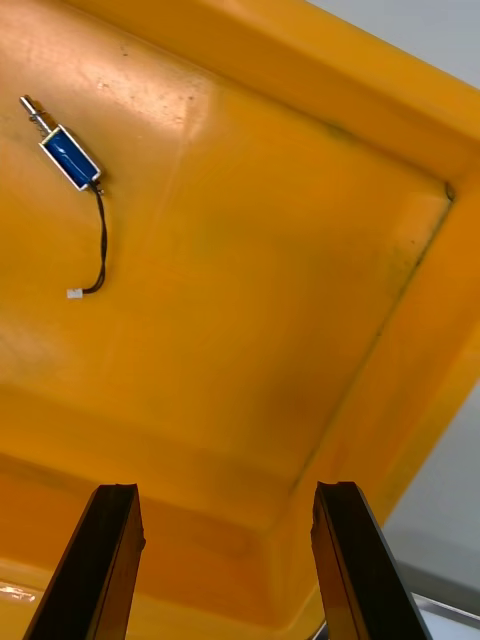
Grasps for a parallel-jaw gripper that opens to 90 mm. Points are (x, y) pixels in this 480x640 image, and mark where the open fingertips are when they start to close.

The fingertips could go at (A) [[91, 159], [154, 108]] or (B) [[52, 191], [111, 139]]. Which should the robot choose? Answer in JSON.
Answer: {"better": "B", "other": "finger_hits_object"}

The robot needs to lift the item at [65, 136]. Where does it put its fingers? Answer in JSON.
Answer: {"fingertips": [[55, 187], [106, 140]]}

